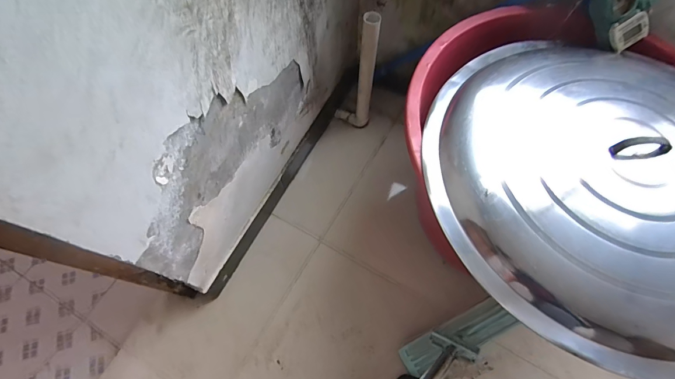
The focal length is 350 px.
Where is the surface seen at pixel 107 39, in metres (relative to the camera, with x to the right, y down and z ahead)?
(-0.298, -0.195, 0.455)

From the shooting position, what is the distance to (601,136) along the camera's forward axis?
71.6 centimetres

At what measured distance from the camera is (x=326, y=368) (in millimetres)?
1059

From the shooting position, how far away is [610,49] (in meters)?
0.79

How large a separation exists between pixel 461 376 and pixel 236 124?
0.96 m

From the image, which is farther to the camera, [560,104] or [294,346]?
[294,346]

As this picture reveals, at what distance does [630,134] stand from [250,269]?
1084 millimetres

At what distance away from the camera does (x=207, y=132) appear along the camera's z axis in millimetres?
735

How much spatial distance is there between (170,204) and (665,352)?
943 mm

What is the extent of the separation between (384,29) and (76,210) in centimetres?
102.6

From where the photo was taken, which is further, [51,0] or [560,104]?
[560,104]

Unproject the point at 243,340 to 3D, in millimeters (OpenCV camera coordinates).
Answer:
(-293, 473, 1103)

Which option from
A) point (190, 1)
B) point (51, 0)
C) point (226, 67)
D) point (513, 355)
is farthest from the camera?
point (513, 355)

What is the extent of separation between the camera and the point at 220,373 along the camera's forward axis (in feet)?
3.50

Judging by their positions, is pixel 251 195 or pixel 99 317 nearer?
pixel 251 195

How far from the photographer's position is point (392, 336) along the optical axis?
43.37 inches

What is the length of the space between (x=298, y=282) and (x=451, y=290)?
503 mm

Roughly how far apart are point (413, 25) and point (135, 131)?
0.92m

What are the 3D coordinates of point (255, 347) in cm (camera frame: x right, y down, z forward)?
(-25.4, 49.4, 109.7)

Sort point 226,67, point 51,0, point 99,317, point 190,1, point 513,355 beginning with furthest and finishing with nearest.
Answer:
point 99,317, point 513,355, point 226,67, point 190,1, point 51,0

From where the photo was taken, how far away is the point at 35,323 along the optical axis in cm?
118.7

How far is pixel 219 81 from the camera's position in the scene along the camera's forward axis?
0.69 metres

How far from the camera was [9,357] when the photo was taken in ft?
3.76
